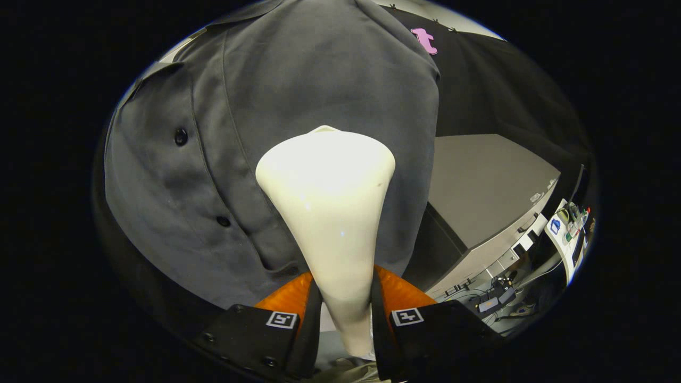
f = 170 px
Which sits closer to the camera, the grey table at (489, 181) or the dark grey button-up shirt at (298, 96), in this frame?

The dark grey button-up shirt

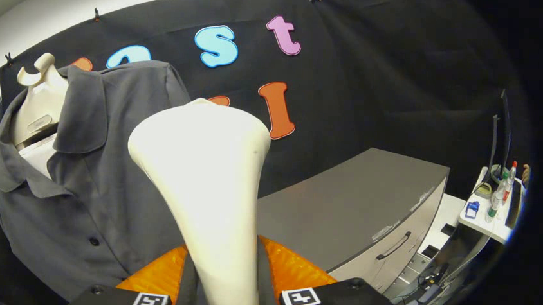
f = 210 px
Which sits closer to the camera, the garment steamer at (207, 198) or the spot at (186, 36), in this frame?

The garment steamer at (207, 198)

